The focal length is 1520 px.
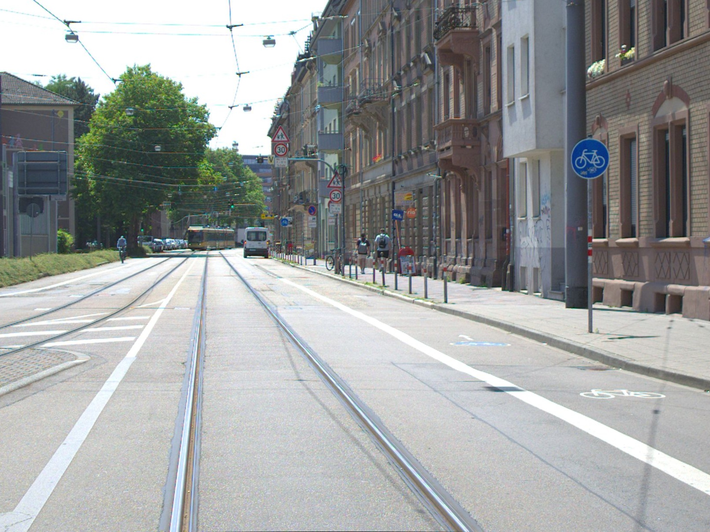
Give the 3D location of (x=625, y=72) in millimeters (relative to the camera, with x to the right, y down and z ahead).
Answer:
(5239, -3737, 29579)

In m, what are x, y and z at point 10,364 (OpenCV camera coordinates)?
(-4.03, 1.15, 17.73)

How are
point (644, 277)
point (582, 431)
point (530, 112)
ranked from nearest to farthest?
1. point (582, 431)
2. point (644, 277)
3. point (530, 112)

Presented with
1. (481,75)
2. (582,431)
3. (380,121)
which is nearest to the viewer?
(582,431)

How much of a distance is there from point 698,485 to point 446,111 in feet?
152

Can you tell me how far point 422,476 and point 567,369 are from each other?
869cm

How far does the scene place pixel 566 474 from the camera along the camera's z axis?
32.5 ft

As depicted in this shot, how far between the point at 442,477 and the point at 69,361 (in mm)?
9690

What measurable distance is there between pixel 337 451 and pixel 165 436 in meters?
1.54

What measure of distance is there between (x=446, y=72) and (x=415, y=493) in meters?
45.9

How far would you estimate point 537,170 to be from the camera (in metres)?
39.2

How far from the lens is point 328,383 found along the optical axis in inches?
618

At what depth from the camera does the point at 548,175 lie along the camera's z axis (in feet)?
123

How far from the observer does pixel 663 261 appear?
1086 inches

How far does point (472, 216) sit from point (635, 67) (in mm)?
20788

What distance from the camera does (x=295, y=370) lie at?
56.2ft

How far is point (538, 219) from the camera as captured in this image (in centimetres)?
3856

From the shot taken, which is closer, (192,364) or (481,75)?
(192,364)

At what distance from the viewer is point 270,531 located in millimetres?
7793

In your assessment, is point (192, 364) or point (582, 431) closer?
point (582, 431)

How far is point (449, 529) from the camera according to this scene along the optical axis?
25.8 ft

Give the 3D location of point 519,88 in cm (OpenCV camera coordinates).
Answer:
(407, -437, 3768)

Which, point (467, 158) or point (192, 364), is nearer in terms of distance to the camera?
point (192, 364)
